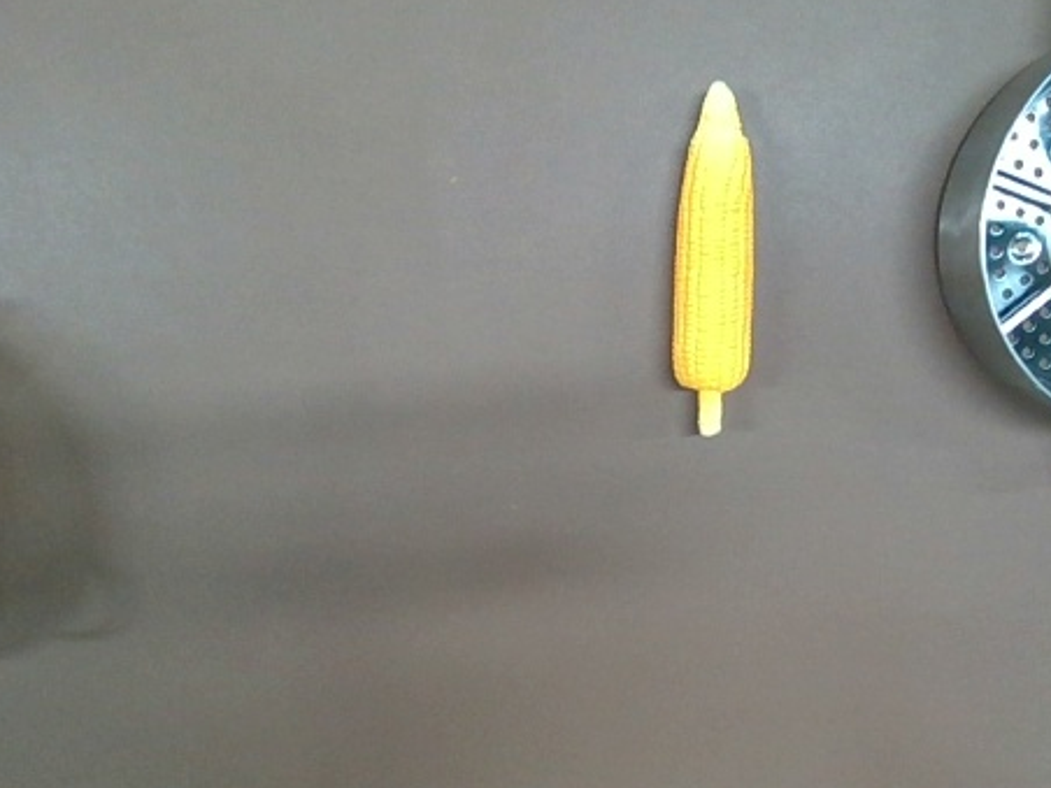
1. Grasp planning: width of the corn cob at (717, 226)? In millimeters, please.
46mm.
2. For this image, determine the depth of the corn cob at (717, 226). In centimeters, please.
53cm.
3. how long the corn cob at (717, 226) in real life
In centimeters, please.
21cm.
